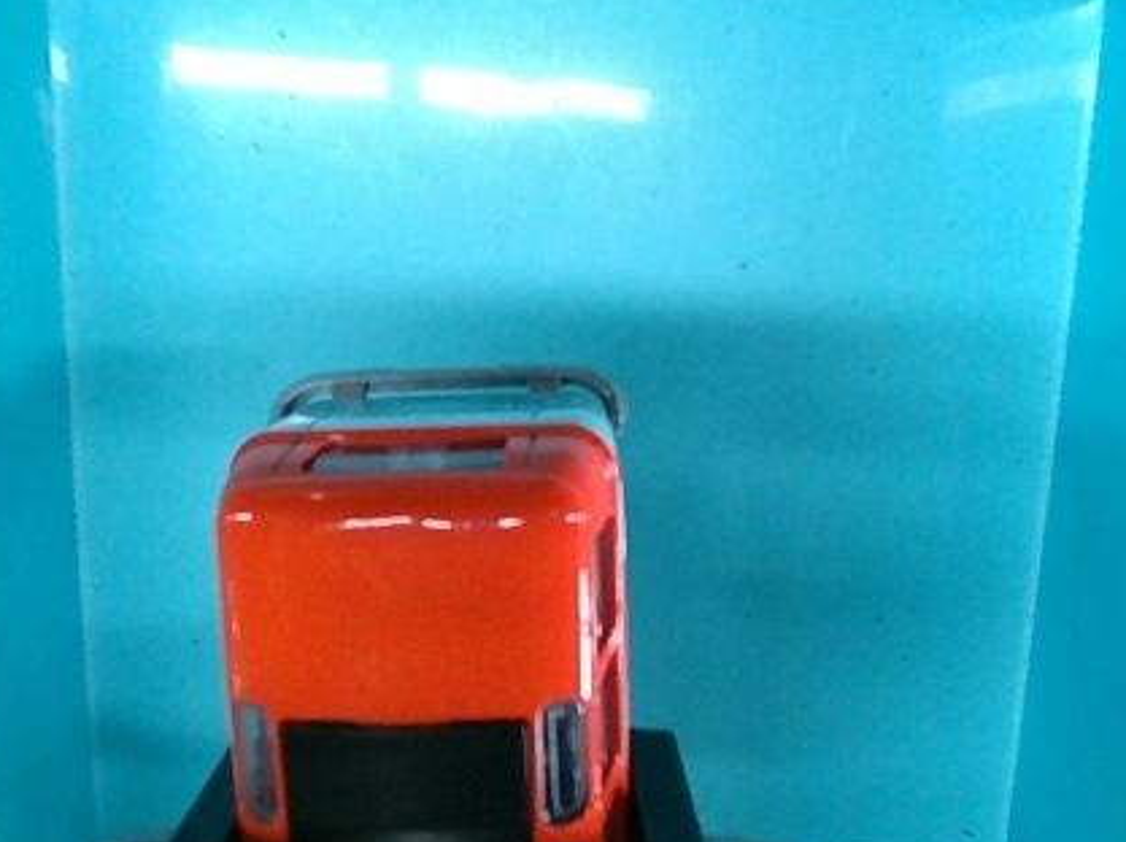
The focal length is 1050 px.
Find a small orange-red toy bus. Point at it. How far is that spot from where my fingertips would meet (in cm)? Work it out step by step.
Where the fingertips would meet: at (464, 786), depth ≈ 16.4 cm
Small orange-red toy bus: at (422, 522), depth ≈ 10.8 cm
Forward = object depth − fingertip depth = 10.8 − 16.4 = -5.6 cm
Right of the fingertips ≈ -0.1 cm
Down from the fingertips ≈ -4.8 cm
Total distance = √(forward² + right² + down²) = √((-5.6)² + (-0.1)² + (-4.8)²) = 7.4 cm
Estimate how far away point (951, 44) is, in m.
0.216
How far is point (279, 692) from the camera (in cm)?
11.2
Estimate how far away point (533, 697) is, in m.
0.111
